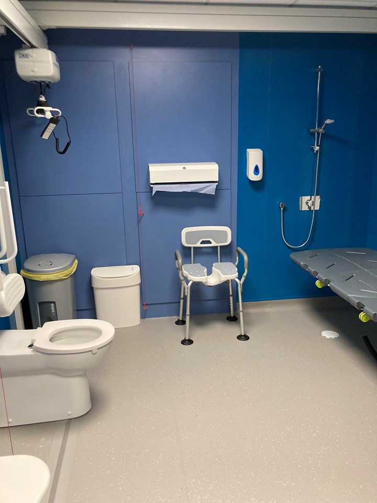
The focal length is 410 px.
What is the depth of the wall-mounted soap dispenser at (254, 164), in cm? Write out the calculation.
Endpoints: (254, 148), (254, 181)
Real size ≈ 26.6 cm
Apparent size = 181 - 148 = 33 px
Distance from the camera = focal length × real size / apparent size = 410 × 26.6 / 33 = 330.5 cm
